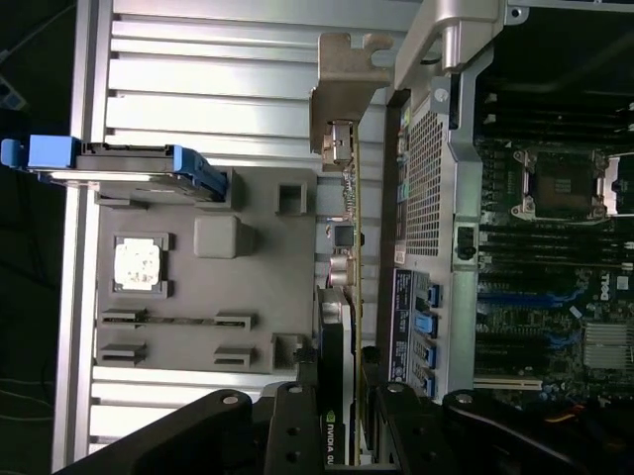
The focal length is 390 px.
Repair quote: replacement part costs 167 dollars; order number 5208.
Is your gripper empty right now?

No, it isn't.

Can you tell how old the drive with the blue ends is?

No, I can't tell the drive's age from this photo.

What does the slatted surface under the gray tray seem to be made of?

Metal, probably aluminum.

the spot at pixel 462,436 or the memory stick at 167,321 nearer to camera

spot at pixel 462,436

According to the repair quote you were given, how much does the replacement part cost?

The replacement part costs 167 dollars.

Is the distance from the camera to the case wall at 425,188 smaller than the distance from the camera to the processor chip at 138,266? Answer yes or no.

yes

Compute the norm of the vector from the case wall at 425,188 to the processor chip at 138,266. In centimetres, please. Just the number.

27.8

